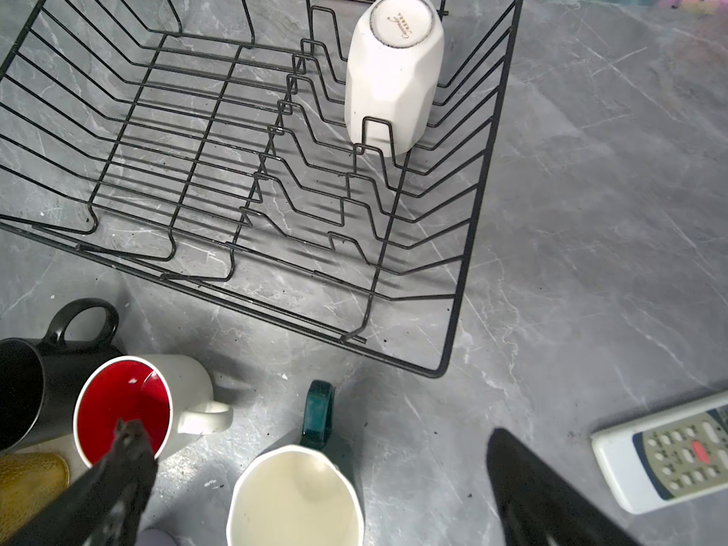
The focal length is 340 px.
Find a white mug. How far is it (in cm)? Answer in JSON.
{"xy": [396, 52], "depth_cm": 23.7}
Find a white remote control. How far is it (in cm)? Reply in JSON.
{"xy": [696, 448], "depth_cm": 25.9}
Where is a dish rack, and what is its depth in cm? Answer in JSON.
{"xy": [155, 148], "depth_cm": 41.4}
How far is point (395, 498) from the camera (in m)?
0.29
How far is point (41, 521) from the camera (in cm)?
6.4
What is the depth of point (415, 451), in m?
0.30
